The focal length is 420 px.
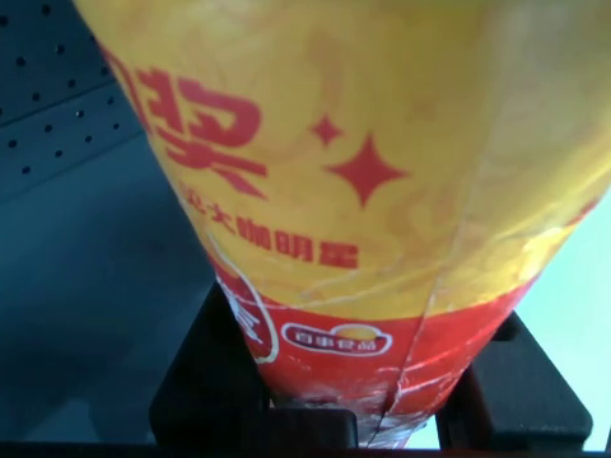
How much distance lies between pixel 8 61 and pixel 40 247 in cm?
10.4

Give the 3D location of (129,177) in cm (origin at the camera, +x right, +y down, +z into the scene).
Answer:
(-12.5, -3.7, 30.1)

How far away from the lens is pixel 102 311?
237mm

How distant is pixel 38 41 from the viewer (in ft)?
0.724

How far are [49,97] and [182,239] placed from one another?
0.369 ft

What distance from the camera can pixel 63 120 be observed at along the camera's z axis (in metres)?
0.257

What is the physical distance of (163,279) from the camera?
0.847 feet

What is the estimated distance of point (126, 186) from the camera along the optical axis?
0.297m

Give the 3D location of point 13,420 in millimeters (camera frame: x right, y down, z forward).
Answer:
(-136, 89, 194)

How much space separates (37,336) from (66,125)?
128 millimetres

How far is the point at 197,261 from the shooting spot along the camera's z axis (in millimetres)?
273

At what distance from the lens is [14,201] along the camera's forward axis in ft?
0.847

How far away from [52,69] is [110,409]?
18.6 centimetres

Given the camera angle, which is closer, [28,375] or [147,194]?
[28,375]

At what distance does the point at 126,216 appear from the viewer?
0.923ft

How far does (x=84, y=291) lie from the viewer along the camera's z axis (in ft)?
0.793

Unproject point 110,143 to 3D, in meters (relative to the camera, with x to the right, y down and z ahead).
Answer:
(-0.137, -0.060, 0.297)

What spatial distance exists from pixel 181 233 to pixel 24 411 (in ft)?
0.426

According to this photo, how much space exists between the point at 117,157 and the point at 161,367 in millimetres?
159

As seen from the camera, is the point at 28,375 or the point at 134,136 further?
the point at 134,136
